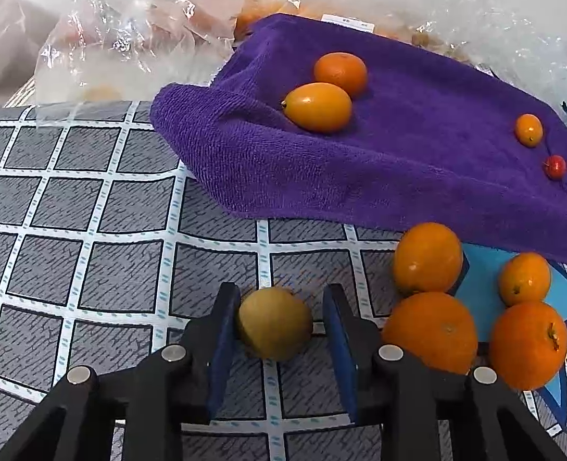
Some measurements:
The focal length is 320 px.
What depth does the camera see the oval orange fruit located at <319, 108> at?
about 176 millimeters

What's the z-distance of the small orange fruit located at <529, 129> from the camera?
about 230 millimeters

Is the small red fruit located at <555, 166> more than 100 millimeters from where the picture was taken? Reply YES or NO.
YES

In this picture, how far from the camera is the dull yellow-brown fruit located at <275, 322>?
about 99 millimeters

Estimate the depth separation of the spot at pixel <32, 86> relative to the grey checked tabletop located at <26, 246>.
about 91 millimeters

